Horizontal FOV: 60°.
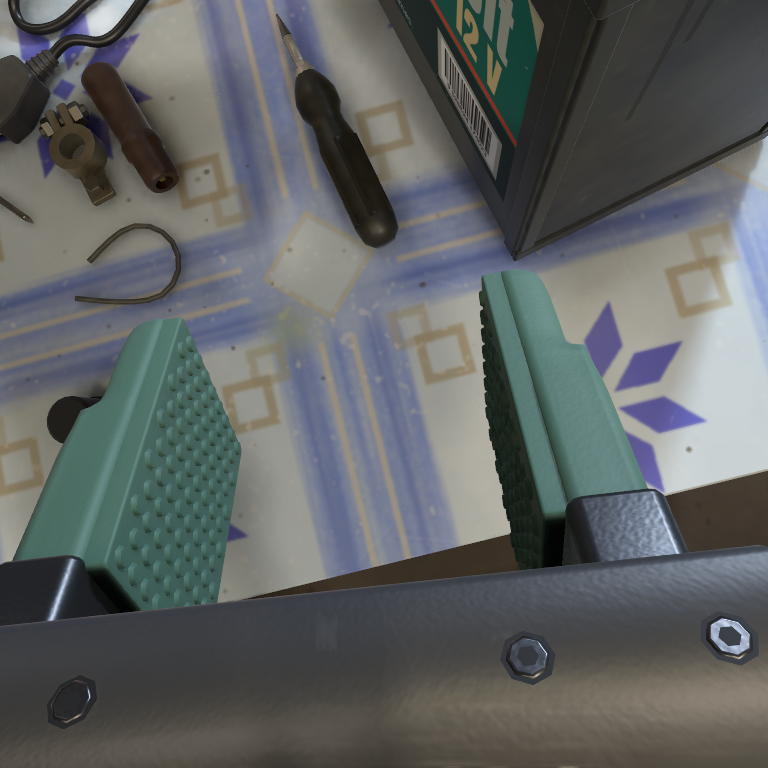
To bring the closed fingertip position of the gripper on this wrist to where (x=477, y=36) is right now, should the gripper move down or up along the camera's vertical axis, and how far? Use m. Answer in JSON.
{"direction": "up", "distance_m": 0.107}

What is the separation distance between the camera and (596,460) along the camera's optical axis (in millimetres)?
82

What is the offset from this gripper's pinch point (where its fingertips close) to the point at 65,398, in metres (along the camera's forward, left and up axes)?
(0.153, 0.130, -0.009)

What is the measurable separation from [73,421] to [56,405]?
1.1 centimetres

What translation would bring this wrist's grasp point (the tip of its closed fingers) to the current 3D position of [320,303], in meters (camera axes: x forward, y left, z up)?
(0.175, 0.022, 0.035)

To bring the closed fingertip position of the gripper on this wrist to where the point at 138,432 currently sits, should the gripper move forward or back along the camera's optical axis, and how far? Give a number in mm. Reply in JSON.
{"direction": "back", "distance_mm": 32}

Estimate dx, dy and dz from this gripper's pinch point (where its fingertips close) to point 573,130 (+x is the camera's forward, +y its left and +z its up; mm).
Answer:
(52, -60, 68)

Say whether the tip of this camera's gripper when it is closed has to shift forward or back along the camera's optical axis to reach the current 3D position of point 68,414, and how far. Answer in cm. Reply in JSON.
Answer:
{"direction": "forward", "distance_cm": 15.2}

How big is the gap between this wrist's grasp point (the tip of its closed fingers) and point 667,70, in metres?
0.13

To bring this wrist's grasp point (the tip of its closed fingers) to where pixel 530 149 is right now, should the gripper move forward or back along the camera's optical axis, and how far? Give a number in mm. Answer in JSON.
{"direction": "forward", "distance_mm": 76}

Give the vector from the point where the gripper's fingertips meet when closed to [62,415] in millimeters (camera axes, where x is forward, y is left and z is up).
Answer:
(152, 131, -16)

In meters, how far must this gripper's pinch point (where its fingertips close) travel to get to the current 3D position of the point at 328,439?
0.17

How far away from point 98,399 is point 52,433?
0.085 feet

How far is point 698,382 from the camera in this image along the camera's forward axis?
0.940 ft

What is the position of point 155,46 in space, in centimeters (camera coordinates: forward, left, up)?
(32.8, 11.4, 16.8)

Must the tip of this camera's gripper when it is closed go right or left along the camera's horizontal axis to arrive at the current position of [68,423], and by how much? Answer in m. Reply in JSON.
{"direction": "left", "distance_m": 0.128}

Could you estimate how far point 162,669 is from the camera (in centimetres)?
6.4

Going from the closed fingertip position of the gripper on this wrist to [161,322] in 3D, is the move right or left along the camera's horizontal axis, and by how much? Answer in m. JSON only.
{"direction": "left", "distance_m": 0.033}

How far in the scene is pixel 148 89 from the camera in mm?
326

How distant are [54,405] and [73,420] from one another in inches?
0.44
